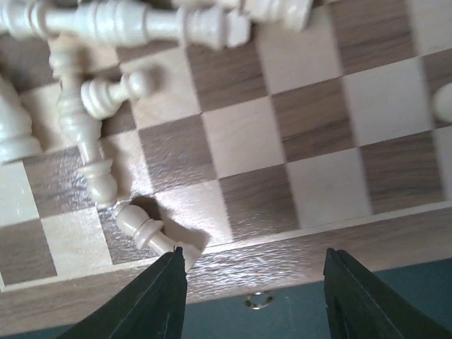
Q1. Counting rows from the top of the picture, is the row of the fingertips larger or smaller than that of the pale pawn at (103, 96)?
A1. The row number is larger for the fingertips.

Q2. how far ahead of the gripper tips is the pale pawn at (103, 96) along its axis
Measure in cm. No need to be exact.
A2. The pale pawn at (103, 96): 5 cm.

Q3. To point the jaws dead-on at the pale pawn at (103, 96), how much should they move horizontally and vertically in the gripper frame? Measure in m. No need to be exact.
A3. It's 0.06 m to the left and 0.04 m up in the gripper's frame.

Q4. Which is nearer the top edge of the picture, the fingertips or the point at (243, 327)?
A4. The fingertips are closer to the top edge than the point at (243, 327).

